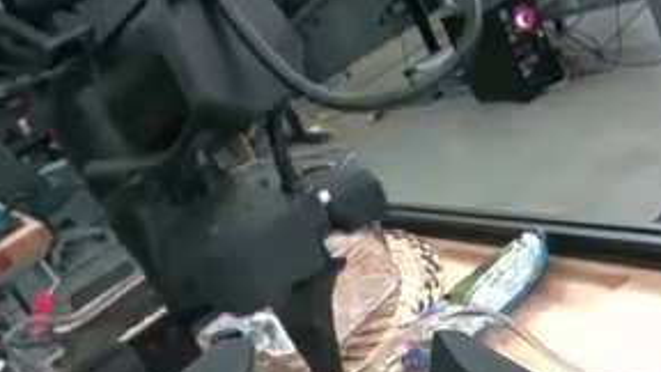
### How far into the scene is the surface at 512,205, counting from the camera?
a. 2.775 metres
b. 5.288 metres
a.

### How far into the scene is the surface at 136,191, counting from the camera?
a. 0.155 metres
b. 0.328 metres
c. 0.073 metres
b.

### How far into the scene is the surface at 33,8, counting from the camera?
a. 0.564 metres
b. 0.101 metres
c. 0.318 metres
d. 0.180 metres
c.

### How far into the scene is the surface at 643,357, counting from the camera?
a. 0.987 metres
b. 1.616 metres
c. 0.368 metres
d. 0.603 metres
c.

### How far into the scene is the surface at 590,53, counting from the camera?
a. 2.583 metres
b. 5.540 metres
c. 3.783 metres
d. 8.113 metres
c.

